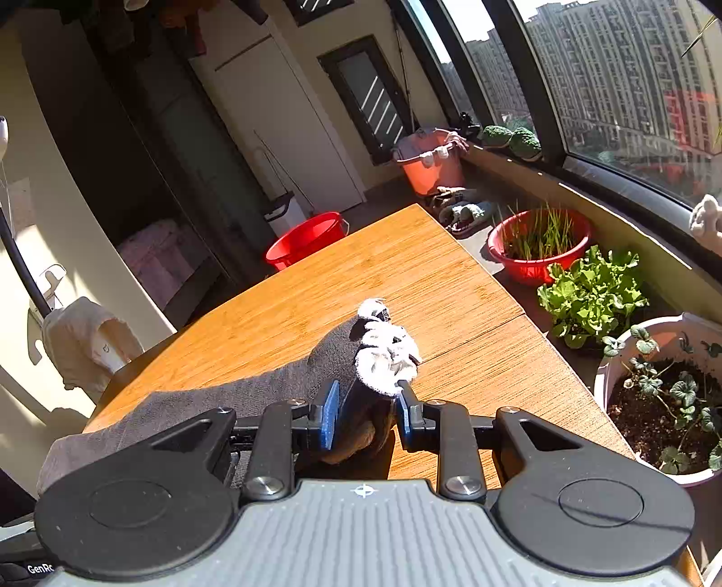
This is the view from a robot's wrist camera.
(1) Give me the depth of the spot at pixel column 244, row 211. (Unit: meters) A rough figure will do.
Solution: approx. 2.13 m
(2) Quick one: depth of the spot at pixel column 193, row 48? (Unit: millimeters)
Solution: approx. 1281 mm
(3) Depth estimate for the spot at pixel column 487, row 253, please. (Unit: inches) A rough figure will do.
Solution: approx. 46 in
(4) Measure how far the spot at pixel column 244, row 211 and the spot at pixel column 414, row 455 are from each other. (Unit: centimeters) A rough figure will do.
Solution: approx. 227 cm
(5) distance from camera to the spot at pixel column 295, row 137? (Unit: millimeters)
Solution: approx. 2177 mm
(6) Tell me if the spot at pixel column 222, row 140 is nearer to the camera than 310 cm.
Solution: yes
